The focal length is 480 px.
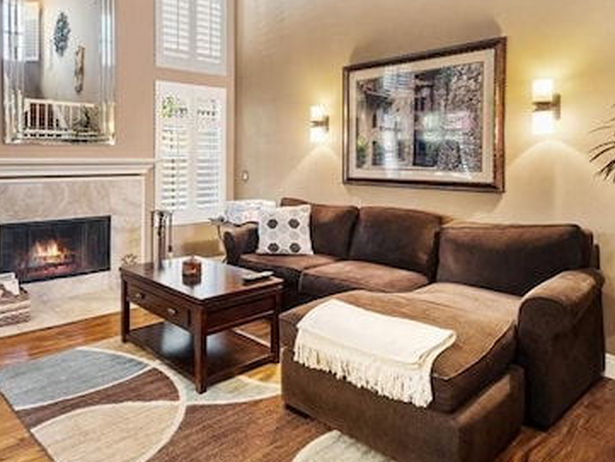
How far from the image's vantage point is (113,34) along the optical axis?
4.42m

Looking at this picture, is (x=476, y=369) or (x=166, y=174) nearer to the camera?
(x=476, y=369)

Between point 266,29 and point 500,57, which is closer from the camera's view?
point 500,57

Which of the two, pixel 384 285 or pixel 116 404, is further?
pixel 384 285

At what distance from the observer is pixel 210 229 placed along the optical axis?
5535 mm

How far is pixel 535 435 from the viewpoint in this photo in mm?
2601

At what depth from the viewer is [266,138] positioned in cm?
534

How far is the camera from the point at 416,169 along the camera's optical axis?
13.5ft

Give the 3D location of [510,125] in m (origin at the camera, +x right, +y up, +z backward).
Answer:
(1.40, 0.77, -3.62)

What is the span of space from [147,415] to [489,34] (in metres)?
3.42

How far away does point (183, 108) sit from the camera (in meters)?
5.13

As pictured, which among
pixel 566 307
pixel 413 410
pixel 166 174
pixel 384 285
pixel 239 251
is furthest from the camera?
pixel 166 174

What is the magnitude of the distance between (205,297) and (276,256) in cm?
151

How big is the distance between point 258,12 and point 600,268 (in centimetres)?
410

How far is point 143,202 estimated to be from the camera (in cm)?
485

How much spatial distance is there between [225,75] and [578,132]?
366cm

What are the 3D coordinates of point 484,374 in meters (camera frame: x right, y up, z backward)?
(0.73, -0.60, -2.24)

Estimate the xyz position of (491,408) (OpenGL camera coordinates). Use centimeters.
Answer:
(75, -73, -222)

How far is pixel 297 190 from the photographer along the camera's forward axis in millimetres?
5088

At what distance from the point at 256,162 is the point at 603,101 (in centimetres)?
330

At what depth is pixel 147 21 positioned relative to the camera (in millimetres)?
4704

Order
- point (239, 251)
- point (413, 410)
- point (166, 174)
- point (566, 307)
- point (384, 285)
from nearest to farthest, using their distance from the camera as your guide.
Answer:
1. point (413, 410)
2. point (566, 307)
3. point (384, 285)
4. point (239, 251)
5. point (166, 174)

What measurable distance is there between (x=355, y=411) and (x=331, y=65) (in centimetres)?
338
